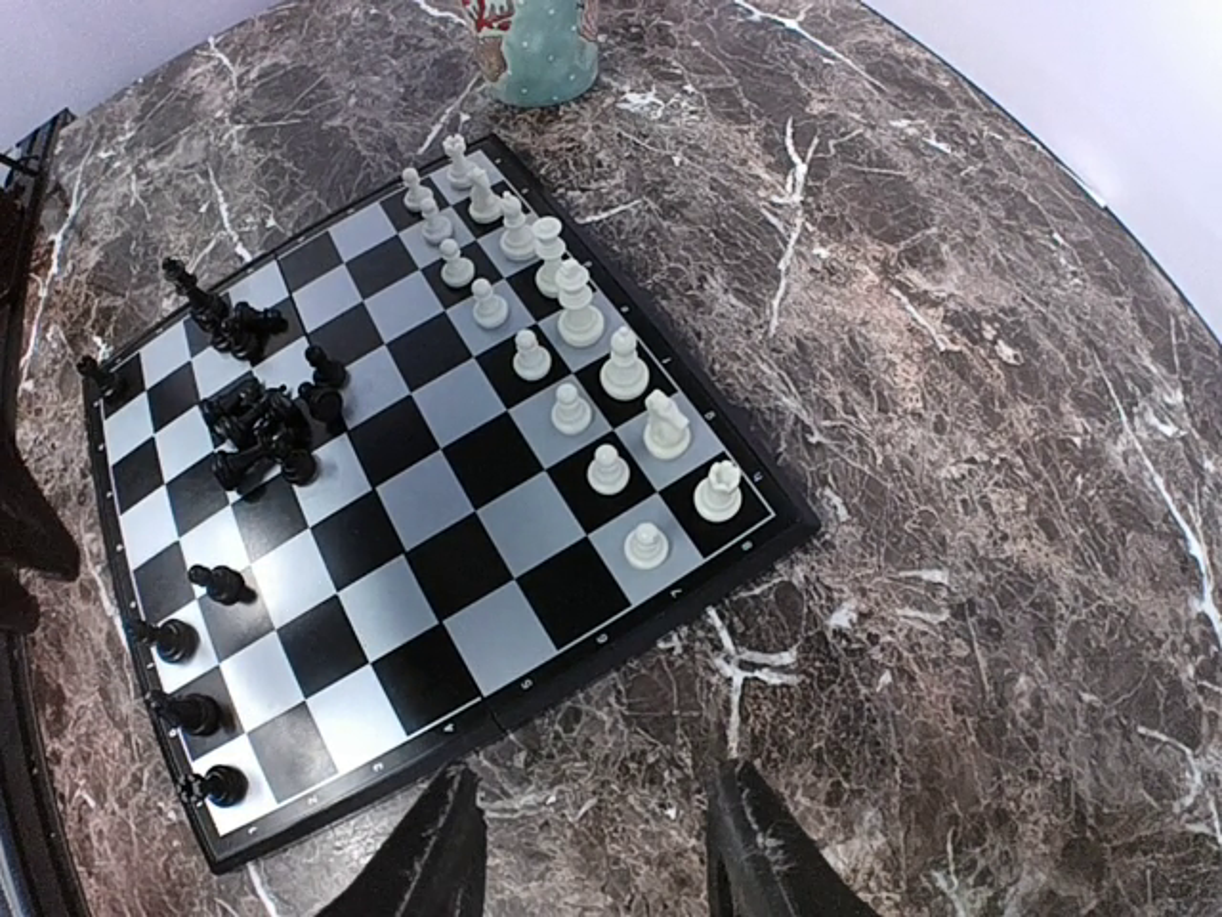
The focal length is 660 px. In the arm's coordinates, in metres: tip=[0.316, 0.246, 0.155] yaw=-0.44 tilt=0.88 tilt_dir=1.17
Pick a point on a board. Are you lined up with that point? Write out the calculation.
Board: pixel (447, 583)
Going straight down, the gripper lands at: (615, 763)
Gap right in the picture ≈ -0.061 m
Gap up in the picture ≈ 0.067 m
Picture right, in the arm's axes = (cos(yaw), sin(yaw)) = (cos(-0.44), sin(-0.44)) = (0.905, -0.426)
Picture up, in the arm's axes = (-sin(yaw), cos(yaw)) = (0.426, 0.905)
Move = gap right × picture right + gap up × picture up = -0.061 × (0.905, -0.426) + 0.067 × (0.426, 0.905) = (-0.027, 0.087) m
Target = tip + move = (0.316, 0.246) + (-0.027, 0.087) = (0.289, 0.333) m
Length of the move = √((-0.027)² + 0.087²) = 0.091 m
Lined up (within 0.02 m)? 0.091 ≥ 0.02, so no
